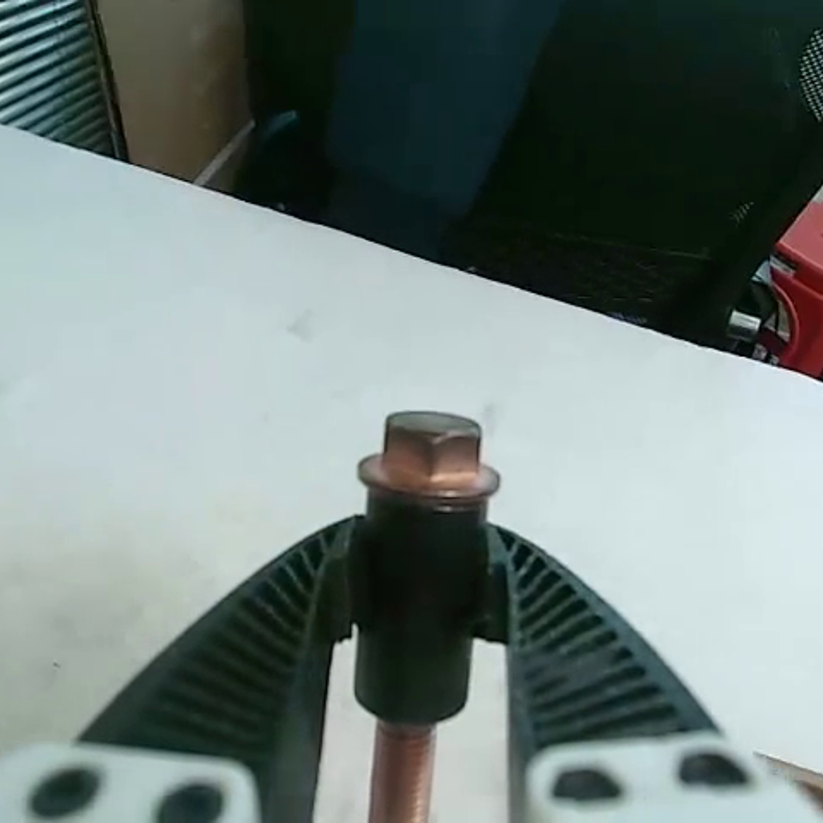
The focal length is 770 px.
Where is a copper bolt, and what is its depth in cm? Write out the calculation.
Pixel: (396, 792)
Endpoints: (373, 772), (431, 776)
Apparent size = √((431 - 373)² + (776 - 772)²) = 58 px
Real size ≈ 1.0 cm
Depth = focal length · real size / apparent size = 770 · 1.0 / 58 = 13.3 cm
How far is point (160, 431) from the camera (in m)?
0.34
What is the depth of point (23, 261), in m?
0.41
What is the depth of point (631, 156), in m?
0.70
